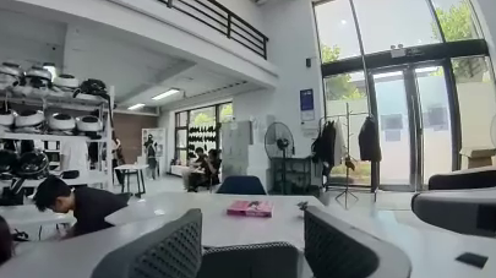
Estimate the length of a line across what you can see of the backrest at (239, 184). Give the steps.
Physical size: about 33.9 cm
Edges: (222, 184), (262, 186)
Apparent size = sqrt((262 - 222)^2 + (186 - 184)^2) = 40 px
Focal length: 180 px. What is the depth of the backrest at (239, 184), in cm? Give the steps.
Distance from the camera = focal length * physical size / apparent size = 180 * 33.9 / 40 = 152.6 cm
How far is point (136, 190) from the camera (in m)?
4.189
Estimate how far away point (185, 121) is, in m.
5.883
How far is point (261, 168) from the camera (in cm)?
399.2
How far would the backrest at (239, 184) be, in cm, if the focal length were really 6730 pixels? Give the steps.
Distance from the camera = focal length * physical size / apparent size = 6730 * 33.9 / 40 = 5703.7 cm
